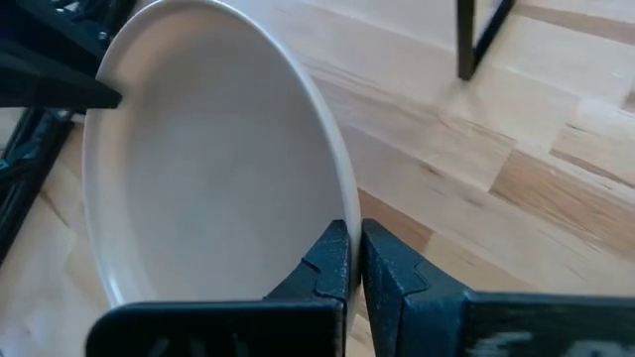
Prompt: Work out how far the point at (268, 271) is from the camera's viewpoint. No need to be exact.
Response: Roughly 14 cm

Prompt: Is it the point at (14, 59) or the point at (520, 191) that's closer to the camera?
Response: The point at (14, 59)

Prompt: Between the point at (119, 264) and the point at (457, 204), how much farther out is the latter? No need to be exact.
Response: Roughly 6 cm

